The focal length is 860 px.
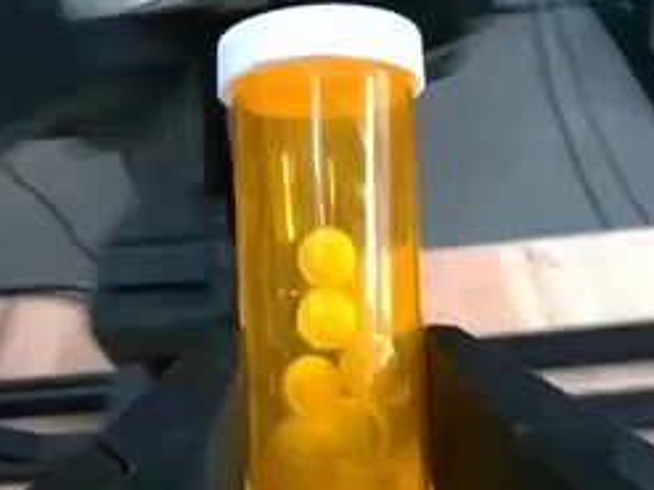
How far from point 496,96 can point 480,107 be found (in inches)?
3.04

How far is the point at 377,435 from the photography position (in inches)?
3.90

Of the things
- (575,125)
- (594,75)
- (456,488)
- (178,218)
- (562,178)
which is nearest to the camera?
(456,488)

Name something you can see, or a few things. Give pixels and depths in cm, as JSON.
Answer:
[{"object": "orange medicine bottle", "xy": [324, 305], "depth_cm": 10.0}]

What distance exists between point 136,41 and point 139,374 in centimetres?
43.2

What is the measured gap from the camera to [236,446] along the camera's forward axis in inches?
3.45

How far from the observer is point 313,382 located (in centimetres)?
9.9

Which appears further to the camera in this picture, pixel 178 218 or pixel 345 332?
pixel 178 218

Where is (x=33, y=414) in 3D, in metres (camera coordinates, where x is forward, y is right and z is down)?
(0.563, -0.196, 0.113)

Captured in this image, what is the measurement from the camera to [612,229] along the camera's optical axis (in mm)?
1984

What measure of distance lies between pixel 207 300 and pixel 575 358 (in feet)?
0.834

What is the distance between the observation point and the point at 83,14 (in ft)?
0.509

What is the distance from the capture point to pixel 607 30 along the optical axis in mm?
2697

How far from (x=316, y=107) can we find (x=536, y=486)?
0.051 m

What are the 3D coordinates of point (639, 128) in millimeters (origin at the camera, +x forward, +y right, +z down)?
(2290, 807, -305)

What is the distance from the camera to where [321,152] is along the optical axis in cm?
10.3

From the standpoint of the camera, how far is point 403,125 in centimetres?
10.7

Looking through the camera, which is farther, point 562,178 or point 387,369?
point 562,178
